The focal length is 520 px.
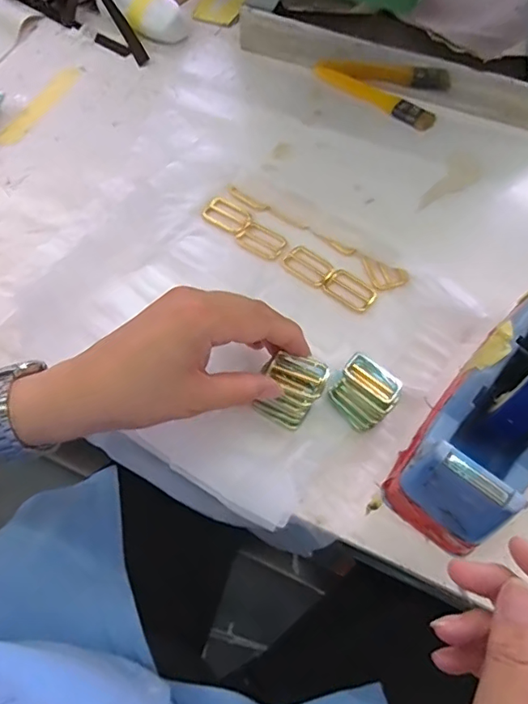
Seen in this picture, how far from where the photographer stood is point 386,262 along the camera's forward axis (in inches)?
18.68

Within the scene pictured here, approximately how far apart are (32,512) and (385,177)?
1.565ft

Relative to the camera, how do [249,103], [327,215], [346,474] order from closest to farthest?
[346,474] → [327,215] → [249,103]

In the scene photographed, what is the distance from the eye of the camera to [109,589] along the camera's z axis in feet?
1.461

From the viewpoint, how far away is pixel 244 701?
0.411 meters

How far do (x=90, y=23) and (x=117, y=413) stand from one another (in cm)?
55.8

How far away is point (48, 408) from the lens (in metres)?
0.319

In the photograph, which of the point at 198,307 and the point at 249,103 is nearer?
the point at 198,307

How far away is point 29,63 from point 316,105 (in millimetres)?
347

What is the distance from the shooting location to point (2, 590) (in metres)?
0.429

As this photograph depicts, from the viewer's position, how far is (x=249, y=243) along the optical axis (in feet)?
1.611

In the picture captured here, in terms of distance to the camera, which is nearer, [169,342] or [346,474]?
[169,342]

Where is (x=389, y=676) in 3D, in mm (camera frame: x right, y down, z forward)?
(105, 271, 435)

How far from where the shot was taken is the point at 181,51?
631 millimetres

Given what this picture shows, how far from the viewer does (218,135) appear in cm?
54.4

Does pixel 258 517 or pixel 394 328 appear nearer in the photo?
pixel 258 517

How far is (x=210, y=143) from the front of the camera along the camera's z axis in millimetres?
532

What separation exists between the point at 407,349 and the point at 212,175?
0.842 feet

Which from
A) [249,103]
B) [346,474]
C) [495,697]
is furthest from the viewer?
[249,103]

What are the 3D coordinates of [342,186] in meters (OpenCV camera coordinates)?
(0.080, -0.167, 0.527)

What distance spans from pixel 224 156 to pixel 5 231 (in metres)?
0.226

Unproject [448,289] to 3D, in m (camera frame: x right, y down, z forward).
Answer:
(0.159, -0.054, 0.450)

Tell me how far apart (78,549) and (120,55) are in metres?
0.553
